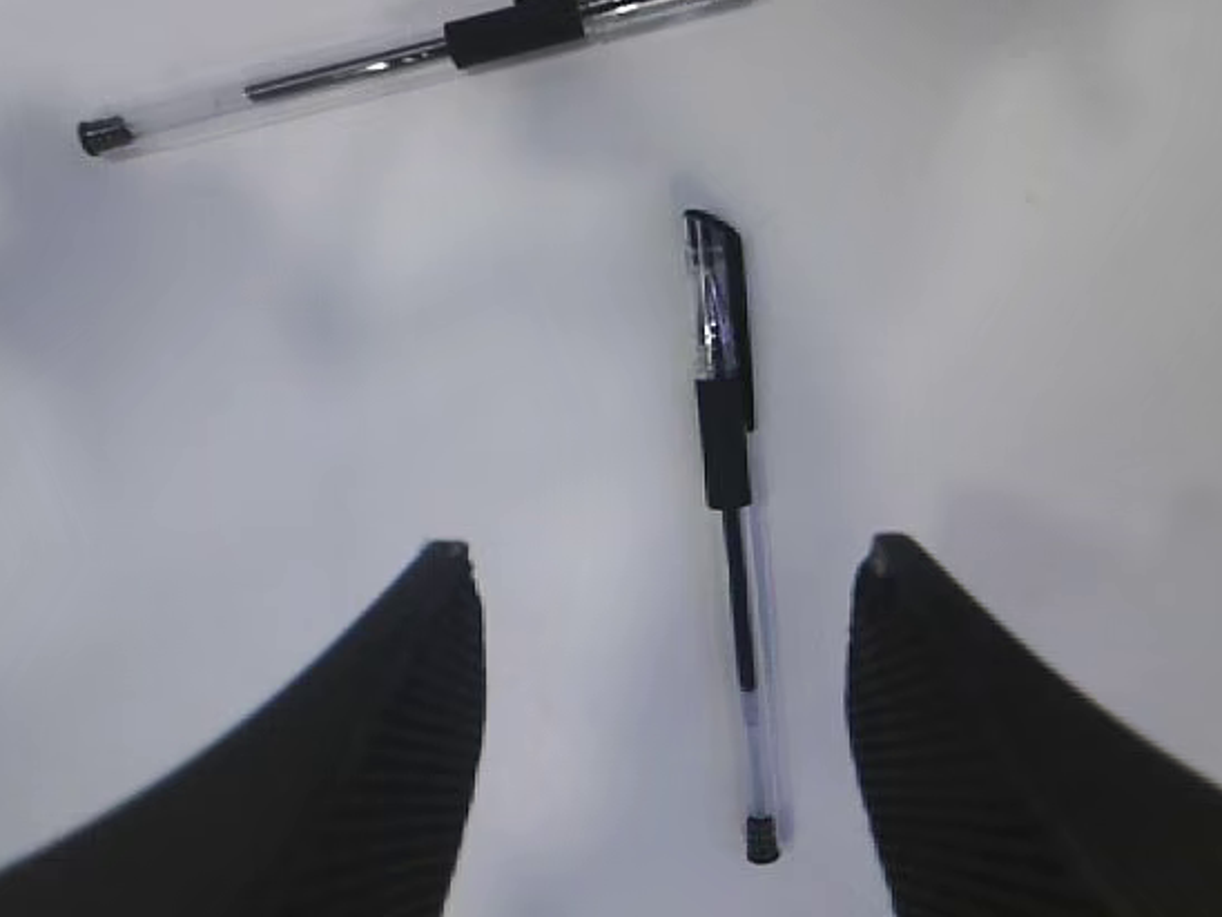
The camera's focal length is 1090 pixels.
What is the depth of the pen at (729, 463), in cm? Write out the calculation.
Physical size ≈ 15.1 cm
Edge pixels: (714, 218), (755, 861)
Size in the image = √((755 - 714)² + (861 - 218)²) = 644 px
Depth = focal length · physical size / size in the image = 1090 · 15.1 / 644 = 25.6 cm
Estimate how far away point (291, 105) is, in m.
0.252
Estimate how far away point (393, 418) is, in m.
0.256
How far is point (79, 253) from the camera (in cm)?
25.3
